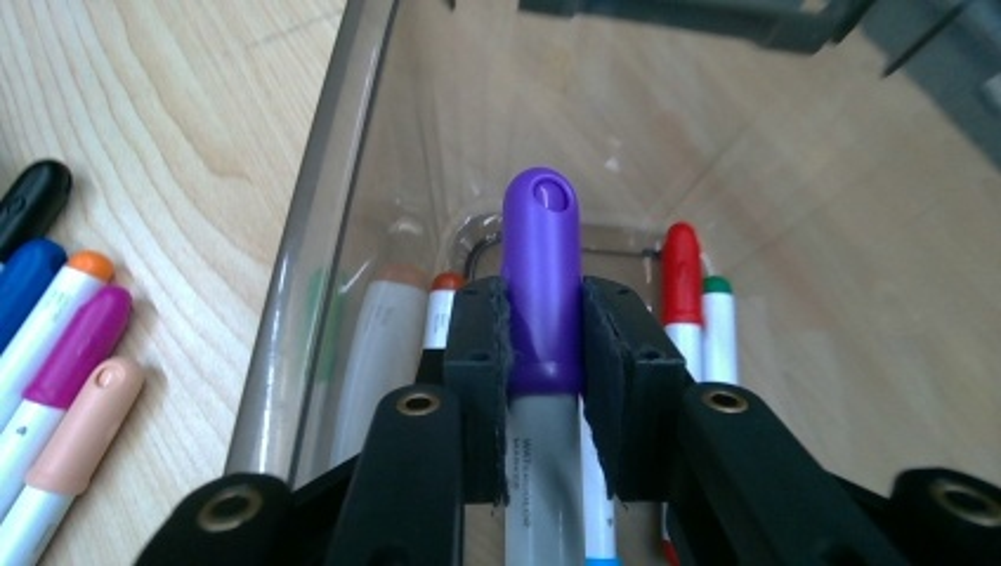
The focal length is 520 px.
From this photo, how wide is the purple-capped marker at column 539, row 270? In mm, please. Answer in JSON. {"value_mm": 16}
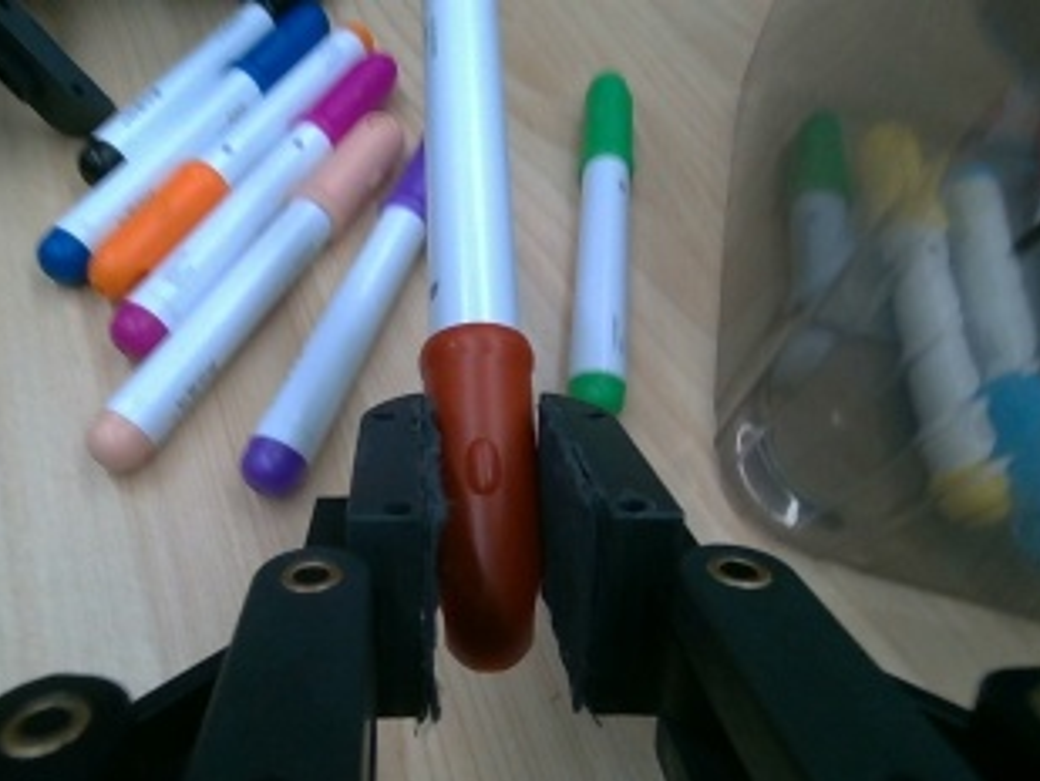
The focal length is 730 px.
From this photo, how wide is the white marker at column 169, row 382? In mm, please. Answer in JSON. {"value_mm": 14}
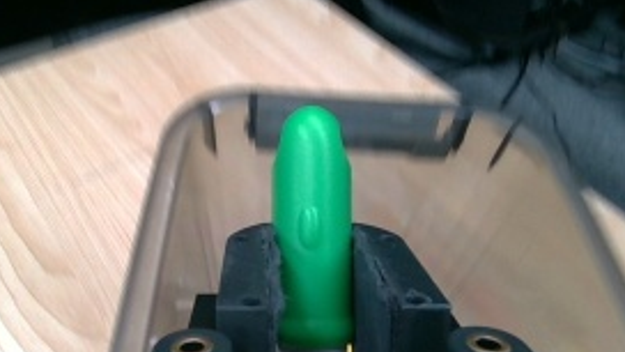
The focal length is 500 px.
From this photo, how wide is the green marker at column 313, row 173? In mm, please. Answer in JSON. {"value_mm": 15}
